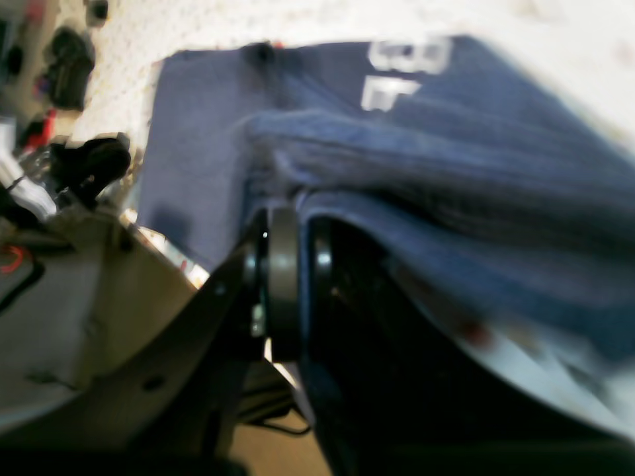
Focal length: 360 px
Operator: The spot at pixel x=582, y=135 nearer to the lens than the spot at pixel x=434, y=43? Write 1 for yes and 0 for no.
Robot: 1
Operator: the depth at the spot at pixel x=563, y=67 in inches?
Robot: 6.6
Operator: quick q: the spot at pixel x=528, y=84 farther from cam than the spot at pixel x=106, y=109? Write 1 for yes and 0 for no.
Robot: 0
